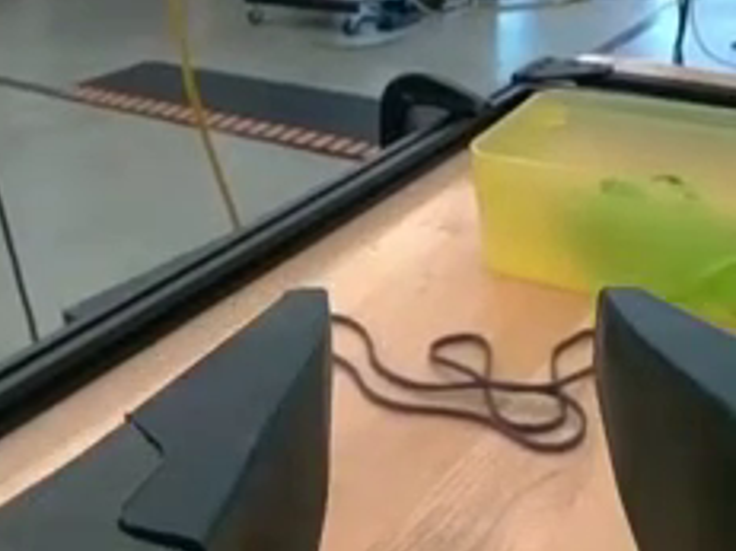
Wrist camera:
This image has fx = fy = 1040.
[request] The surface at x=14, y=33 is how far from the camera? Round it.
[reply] 444 cm
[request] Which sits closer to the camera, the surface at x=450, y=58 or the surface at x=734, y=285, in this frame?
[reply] the surface at x=734, y=285
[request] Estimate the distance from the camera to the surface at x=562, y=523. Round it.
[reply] 36 cm
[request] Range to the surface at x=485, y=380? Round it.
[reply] 44 cm
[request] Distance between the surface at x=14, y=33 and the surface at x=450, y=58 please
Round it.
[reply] 197 cm
